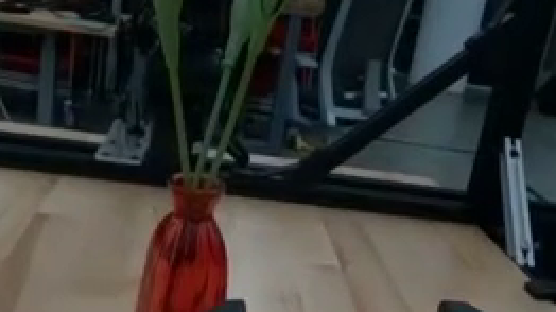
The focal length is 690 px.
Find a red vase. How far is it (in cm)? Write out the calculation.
Position in the image: (183, 289)
Endpoints: (144, 261), (226, 276)
Size in pixels = √((226 - 144)² + (276 - 261)²) = 83 px
Actual size ≈ 5.6 cm
Distance from the camera = focal length × actual size / size in pixels = 690 × 5.6 / 83 = 46.6 cm
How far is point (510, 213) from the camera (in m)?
0.74
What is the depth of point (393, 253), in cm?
67.2
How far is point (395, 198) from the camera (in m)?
0.80
